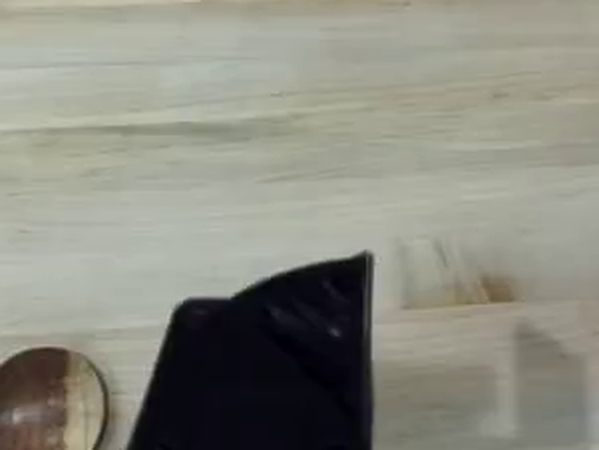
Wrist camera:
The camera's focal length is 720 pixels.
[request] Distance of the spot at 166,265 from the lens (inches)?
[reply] Roughly 18.9 inches from the viewpoint.
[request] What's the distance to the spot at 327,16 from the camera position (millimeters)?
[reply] It's roughly 523 millimeters from the lens.
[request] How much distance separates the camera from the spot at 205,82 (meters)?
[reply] That's 0.514 meters.
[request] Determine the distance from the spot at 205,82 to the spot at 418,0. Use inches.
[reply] approx 6.5 inches
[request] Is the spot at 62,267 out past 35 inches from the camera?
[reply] no
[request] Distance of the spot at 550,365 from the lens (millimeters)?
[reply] Approximately 450 millimeters.
